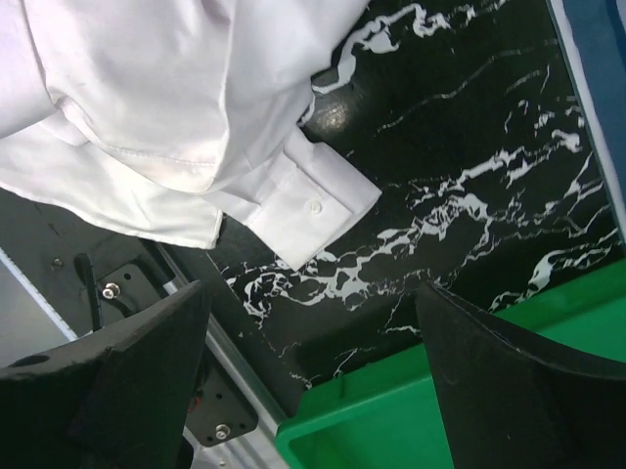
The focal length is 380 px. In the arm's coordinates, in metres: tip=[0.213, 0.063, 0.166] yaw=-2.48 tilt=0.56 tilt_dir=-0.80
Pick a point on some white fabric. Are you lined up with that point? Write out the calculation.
White fabric: pixel (181, 97)
Spot straight below the gripper: (328, 205)
Offset right in the picture: about -0.086 m
Offset up in the picture: about 0.076 m
Picture right, in the arm's axes = (cos(yaw), sin(yaw)) = (cos(-2.48), sin(-2.48)) = (-0.789, -0.614)
Picture up, in the arm's axes = (-sin(yaw), cos(yaw)) = (0.614, -0.789)
Move = offset right * picture right + offset up * picture up = -0.086 * (-0.789, -0.614) + 0.076 * (0.614, -0.789) = (0.115, -0.007) m
Target = tip + move = (0.213, 0.063) + (0.115, -0.007) = (0.328, 0.056) m
Distance to move = sqrt(0.115^2 + (-0.007)^2) = 0.115 m
Lined up (within 0.02 m)? 0.115 >= 0.02, so no
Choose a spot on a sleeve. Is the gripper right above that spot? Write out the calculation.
Sleeve: pixel (24, 100)
Spot straight below the gripper: (328, 205)
Offset right in the picture: about -0.175 m
Offset up in the picture: about 0.075 m
Picture right, in the arm's axes = (cos(yaw), sin(yaw)) = (cos(-2.48), sin(-2.48)) = (-0.789, -0.614)
Picture up, in the arm's axes = (-sin(yaw), cos(yaw)) = (0.614, -0.789)
Move = offset right * picture right + offset up * picture up = -0.175 * (-0.789, -0.614) + 0.075 * (0.614, -0.789) = (0.184, 0.048) m
Target = tip + move = (0.213, 0.063) + (0.184, 0.048) = (0.397, 0.111) m
Distance to move = sqrt(0.184^2 + 0.048^2) = 0.190 m
Lined up (within 0.02 m)? 0.190 >= 0.02, so no
